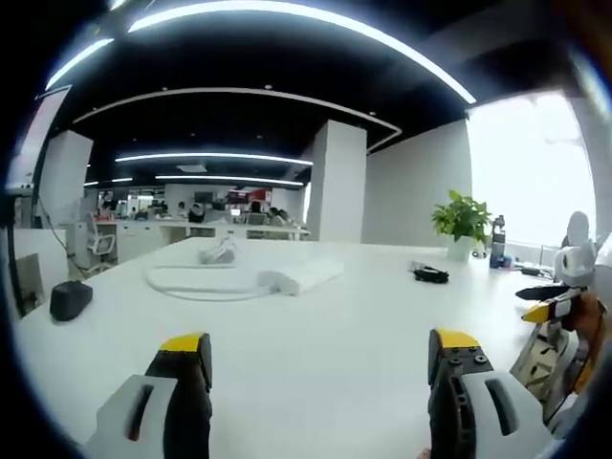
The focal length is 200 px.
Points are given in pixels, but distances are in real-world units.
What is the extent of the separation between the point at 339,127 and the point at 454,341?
12.003 feet

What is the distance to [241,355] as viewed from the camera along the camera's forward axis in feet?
0.47

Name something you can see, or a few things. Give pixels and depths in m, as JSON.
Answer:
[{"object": "desk", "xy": [316, 363], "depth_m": 0.148}]

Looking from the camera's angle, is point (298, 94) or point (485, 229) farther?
point (298, 94)

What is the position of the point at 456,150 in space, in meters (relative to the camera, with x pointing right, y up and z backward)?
(1.928, 1.238, -2.083)

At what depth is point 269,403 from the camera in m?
0.10

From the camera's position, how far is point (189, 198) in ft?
15.92

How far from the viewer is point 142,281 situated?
0.25 m

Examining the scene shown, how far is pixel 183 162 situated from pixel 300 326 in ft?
19.41

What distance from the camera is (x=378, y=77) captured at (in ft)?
6.21

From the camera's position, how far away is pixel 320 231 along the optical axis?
10.731 feet

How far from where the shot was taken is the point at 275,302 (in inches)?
10.86

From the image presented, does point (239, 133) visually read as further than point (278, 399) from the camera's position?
Yes

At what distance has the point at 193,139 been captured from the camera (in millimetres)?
3744

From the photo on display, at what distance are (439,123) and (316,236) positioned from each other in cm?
273.7

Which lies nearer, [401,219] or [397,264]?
[397,264]

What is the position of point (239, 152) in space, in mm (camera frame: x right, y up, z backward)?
(-1865, 2171, -4401)

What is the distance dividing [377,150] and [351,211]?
1.66 m
